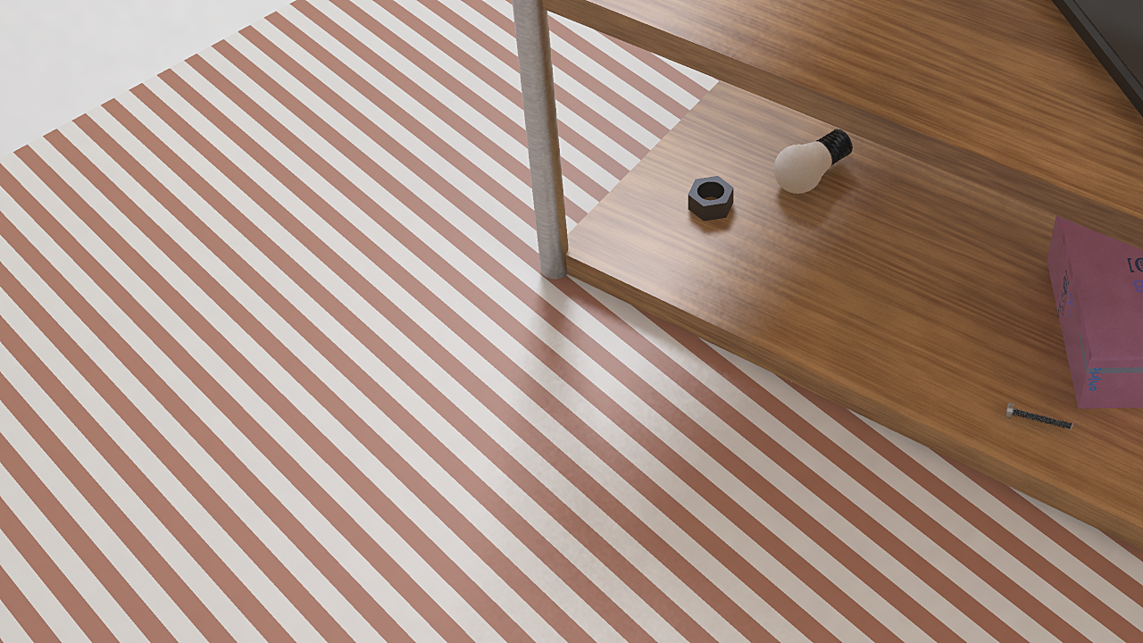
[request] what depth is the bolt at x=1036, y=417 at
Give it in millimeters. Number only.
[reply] 621
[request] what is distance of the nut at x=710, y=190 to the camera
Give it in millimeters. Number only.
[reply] 709
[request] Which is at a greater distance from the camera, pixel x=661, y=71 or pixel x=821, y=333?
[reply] pixel x=661, y=71
